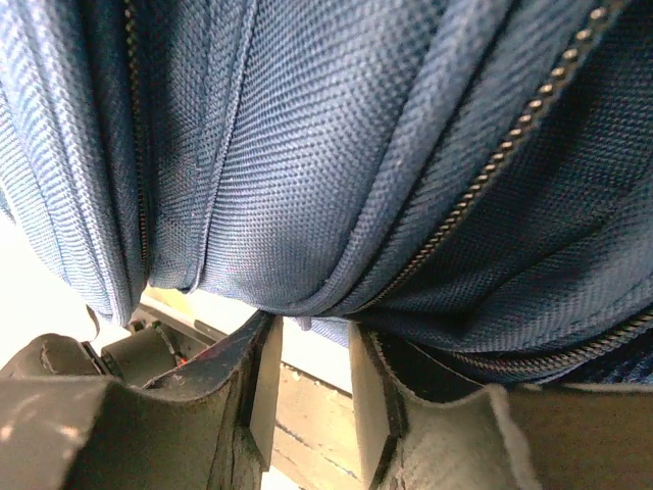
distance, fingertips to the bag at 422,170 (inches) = 4
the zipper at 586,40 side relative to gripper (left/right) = right
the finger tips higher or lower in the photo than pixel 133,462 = higher
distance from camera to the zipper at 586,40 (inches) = 2
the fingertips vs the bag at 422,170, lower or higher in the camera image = lower
